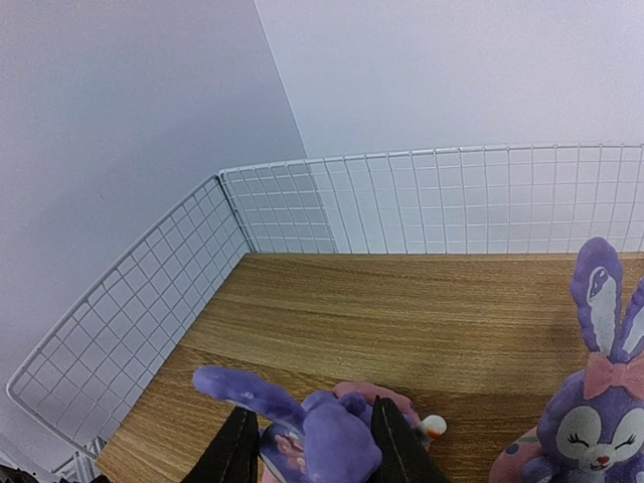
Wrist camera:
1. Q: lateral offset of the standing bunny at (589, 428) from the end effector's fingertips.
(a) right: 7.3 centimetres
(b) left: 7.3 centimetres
(a)
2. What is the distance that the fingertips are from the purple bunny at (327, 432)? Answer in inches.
0.7 inches
